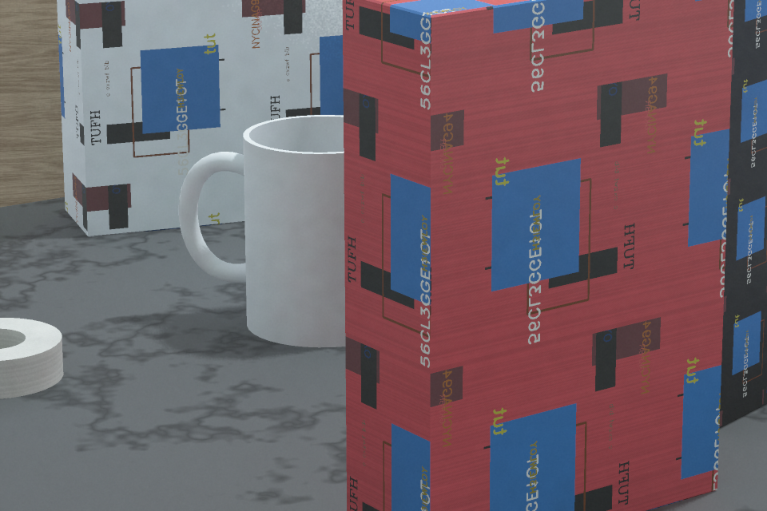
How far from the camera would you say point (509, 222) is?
3.436 feet

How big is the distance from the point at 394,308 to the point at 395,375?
28 mm

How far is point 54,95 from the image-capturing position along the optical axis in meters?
4.240

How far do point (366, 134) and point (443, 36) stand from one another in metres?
0.062

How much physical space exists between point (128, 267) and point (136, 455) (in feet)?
0.950

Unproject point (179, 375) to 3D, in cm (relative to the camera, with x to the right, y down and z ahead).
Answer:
(-9.9, 5.8, 129.9)

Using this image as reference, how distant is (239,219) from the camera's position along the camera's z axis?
5.099ft

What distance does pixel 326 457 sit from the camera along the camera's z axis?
1192mm

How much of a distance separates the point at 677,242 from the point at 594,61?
3.74 inches

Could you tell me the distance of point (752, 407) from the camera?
1.245 meters

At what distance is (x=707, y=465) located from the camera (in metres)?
1.145

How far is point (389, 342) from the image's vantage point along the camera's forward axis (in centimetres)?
106.1

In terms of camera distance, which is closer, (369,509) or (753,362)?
(369,509)

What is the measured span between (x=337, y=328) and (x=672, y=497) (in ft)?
0.839

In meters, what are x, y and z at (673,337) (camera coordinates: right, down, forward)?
(0.121, 0.034, 1.115)

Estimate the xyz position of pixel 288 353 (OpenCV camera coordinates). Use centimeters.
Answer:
(-4.7, 4.9, 133.1)

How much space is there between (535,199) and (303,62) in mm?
508

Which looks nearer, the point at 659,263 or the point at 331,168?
the point at 659,263

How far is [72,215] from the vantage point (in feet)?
5.127

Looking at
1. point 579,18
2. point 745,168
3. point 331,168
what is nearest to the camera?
point 579,18

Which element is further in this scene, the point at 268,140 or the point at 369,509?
the point at 268,140

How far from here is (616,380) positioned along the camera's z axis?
1.101 meters

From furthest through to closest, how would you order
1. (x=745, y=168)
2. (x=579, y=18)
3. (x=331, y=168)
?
1. (x=331, y=168)
2. (x=745, y=168)
3. (x=579, y=18)
